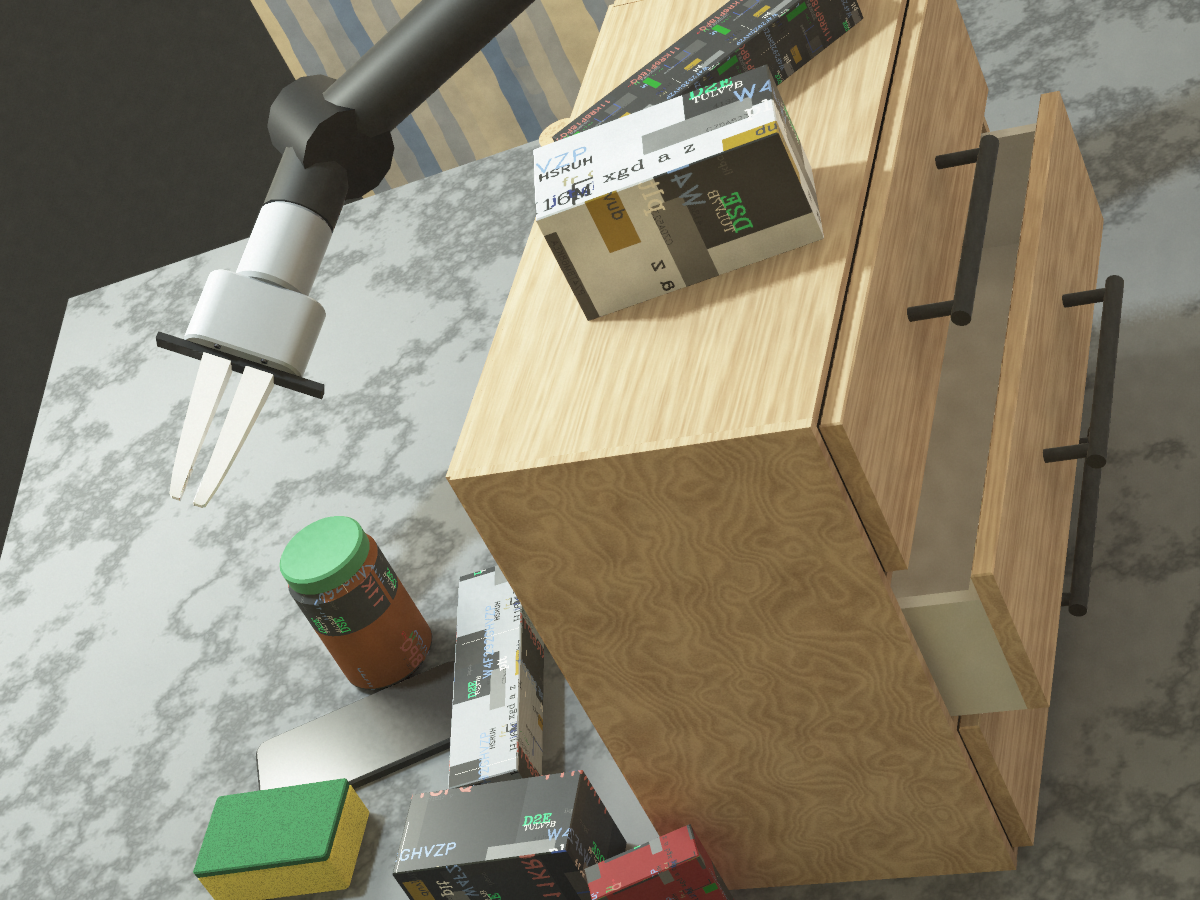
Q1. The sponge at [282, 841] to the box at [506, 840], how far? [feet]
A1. It's about 0.7 feet.

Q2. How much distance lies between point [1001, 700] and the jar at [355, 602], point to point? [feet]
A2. Close to 1.7 feet.

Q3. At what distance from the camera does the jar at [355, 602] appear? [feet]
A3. Its depth is about 5.7 feet.

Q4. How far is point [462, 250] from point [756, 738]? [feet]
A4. The distance is about 2.7 feet.

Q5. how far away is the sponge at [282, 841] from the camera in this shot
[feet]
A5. Roughly 5.5 feet from the viewpoint.

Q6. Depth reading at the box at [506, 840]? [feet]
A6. Looks like 5.1 feet.

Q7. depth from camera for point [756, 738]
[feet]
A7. Looks like 4.7 feet.

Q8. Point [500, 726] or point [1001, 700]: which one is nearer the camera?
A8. It's point [1001, 700].

